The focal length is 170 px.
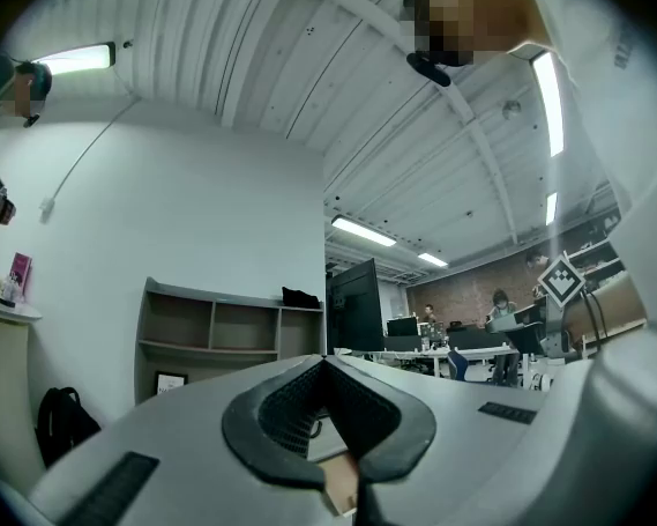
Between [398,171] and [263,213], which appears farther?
[398,171]

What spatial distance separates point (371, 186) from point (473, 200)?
1856 mm

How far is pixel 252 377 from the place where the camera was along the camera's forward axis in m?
0.07

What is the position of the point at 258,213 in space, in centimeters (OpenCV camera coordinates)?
(-46.3, -33.0, 107.7)

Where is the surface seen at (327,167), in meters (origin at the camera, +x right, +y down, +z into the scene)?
(-0.008, -1.142, 1.922)

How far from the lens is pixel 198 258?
78.9 cm

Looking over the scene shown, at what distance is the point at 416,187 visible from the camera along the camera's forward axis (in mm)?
2218

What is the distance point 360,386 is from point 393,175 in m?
2.43

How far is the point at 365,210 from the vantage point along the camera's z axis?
2701 mm

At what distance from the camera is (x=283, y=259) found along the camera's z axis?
42.34 inches

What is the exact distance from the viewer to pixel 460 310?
423.3 centimetres

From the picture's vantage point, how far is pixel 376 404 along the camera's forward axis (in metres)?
0.06

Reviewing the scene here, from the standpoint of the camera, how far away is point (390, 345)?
9.020 ft

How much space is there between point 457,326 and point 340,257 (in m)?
3.52

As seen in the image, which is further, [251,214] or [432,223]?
[432,223]

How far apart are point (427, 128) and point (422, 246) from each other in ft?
9.54

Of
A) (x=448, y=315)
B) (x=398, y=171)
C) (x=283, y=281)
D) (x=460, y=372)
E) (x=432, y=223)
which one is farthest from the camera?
(x=448, y=315)

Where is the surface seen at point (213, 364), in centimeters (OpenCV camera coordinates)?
(-55.8, 49.5, 67.4)

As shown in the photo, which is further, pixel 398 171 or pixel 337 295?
pixel 398 171

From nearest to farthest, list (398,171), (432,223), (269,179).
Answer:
(269,179) < (398,171) < (432,223)

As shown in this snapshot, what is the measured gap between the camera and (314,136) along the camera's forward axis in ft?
5.12

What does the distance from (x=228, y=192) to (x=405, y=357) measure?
3.11 metres

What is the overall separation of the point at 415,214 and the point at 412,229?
1.609ft
